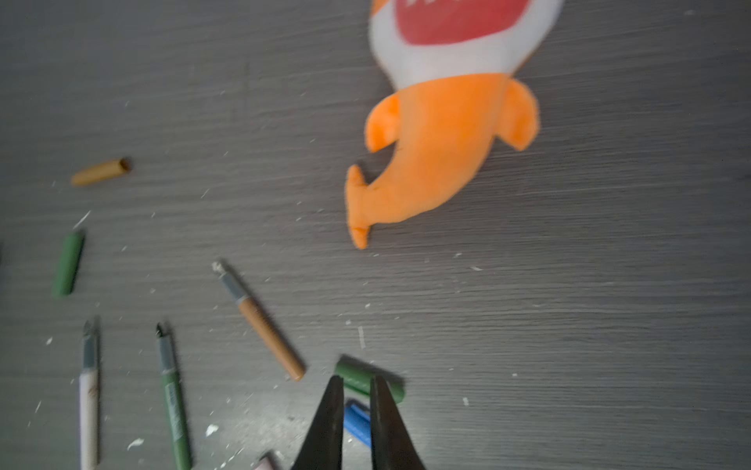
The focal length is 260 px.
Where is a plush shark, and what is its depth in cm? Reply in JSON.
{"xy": [431, 134], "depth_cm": 17.8}
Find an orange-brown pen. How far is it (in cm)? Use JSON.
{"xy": [264, 325], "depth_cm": 22.9}
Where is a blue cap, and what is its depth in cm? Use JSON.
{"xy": [357, 423], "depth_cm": 20.7}
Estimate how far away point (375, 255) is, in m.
0.231
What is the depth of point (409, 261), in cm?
22.7
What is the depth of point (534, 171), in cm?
22.3
